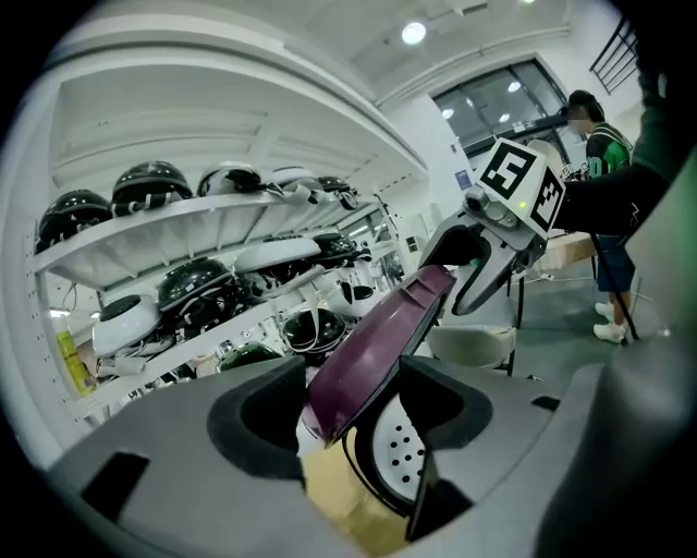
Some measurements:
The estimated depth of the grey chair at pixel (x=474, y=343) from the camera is 0.632 meters.
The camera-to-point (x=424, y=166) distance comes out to 3.328 meters.
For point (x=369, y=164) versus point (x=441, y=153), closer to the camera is point (x=369, y=164).
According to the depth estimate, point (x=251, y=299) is 0.586 meters from the camera.
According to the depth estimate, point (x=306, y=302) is 0.595 meters from the camera.
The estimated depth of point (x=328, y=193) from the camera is 0.873 meters.
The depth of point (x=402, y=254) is 1.419 meters.
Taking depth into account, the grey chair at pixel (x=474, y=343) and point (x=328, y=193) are 1.083 meters apart.
